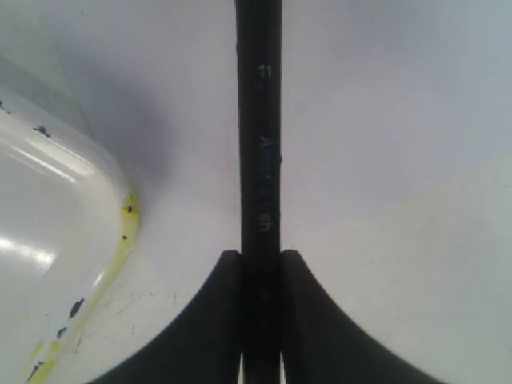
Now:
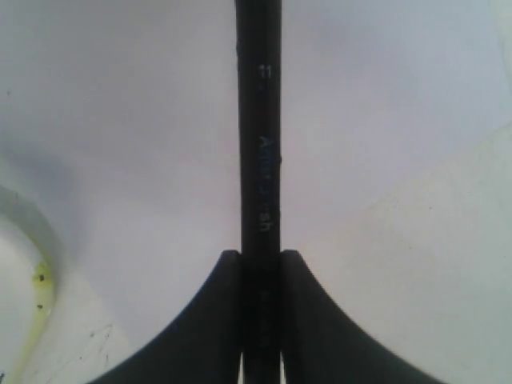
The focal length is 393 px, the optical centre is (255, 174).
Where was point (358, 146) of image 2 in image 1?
[442, 116]
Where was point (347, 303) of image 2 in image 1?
[408, 275]
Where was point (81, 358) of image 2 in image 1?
[152, 293]
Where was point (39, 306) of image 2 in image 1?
[124, 237]
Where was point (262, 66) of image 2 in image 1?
moved
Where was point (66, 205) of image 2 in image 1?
[154, 143]
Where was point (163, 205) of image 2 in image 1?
hidden
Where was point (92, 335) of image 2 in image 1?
[164, 273]
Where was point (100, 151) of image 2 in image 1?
[190, 93]
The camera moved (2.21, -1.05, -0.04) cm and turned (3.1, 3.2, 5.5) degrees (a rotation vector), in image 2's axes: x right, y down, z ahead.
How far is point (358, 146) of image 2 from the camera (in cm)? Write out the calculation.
Same point in image 1: (442, 116)
Lens distortion: small
Corrected for the turn = (442, 116) rotated by (-3.1, -3.2, -5.5) degrees = (409, 123)
Shift in x = 409 - 358 = 51 px
Pixels from centre = 409 - 255 = 154 px
Depth = (focal length * move right - pixels from centre * move ahead) / shift = (393 * 2.21 - 154 * (-0.04)) / 51 = (868.53 - (-6.16)) / 51 = 874.69 / 51 = 17.2 cm
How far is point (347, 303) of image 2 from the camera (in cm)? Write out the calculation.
Same point in image 1: (408, 275)
Lens distortion: small
Corrected for the turn = (408, 275) rotated by (-3.1, -3.2, -5.5) degrees = (395, 282)
Shift in x = 395 - 347 = 48 px
Pixels from centre = 395 - 255 = 140 px
Depth = (focal length * move right - pixels from centre * move ahead) / shift = (393 * 2.21 - 140 * (-0.04)) / 48 = (868.53 - (-5.6)) / 48 = 874.13 / 48 = 18.2 cm
